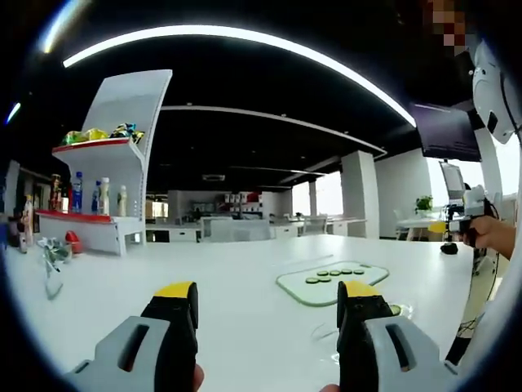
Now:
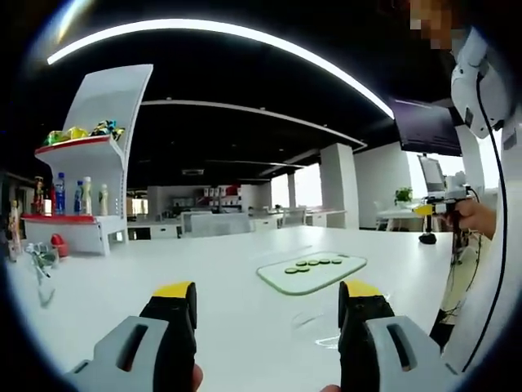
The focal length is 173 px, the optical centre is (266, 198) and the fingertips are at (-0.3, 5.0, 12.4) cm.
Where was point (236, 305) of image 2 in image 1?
[252, 314]
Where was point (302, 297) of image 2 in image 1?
[323, 309]
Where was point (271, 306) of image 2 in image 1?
[289, 316]
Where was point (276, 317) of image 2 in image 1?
[294, 328]
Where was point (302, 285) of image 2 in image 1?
[323, 296]
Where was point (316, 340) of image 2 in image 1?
[335, 355]
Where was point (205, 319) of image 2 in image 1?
[218, 326]
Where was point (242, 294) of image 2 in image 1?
[260, 302]
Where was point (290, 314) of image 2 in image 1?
[309, 326]
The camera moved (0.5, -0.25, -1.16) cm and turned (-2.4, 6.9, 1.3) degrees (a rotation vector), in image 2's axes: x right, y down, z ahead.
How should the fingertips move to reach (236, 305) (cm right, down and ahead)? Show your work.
Match in image 1: (252, 314)
Lens distortion: too large to triangulate
Estimated depth ≈ 27.1 cm
Right of the camera ≈ -5.6 cm
Down from the camera ≈ 19.7 cm
From the fingertips = (right, down, depth) - fingertips = (-5.6, 19.7, 27.1) - (-0.3, 5.0, 12.4) = (-5.3, 14.7, 14.7) cm
Between the fingers? no
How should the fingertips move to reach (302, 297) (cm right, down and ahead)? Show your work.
Match in image 1: (323, 309)
Lens distortion: too large to triangulate
Estimated depth ≈ 29.0 cm
Right of the camera ≈ 7.0 cm
Down from the camera ≈ 19.1 cm
From the fingertips = (right, down, depth) - fingertips = (7.0, 19.1, 29.0) - (-0.3, 5.0, 12.4) = (7.3, 14.1, 16.6) cm
Between the fingers? no
